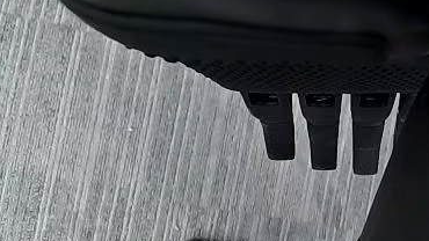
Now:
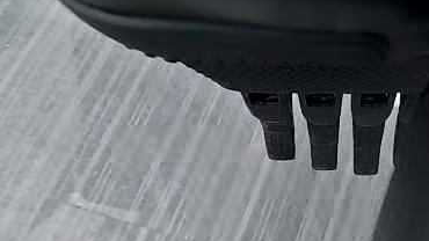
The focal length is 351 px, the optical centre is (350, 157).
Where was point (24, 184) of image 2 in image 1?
out of view
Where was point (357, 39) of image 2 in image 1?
on the gripper
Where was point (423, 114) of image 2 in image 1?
on the gripper
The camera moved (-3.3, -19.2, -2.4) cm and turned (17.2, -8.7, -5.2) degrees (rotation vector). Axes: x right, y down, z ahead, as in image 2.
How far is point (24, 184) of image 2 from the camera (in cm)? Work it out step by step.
In image 1: out of view, so can't triangulate
Depth ≈ 63.3 cm
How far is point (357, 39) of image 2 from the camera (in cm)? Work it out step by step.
In image 1: it moves with the camera, so can't triangulate
Depth ≈ 6.0 cm
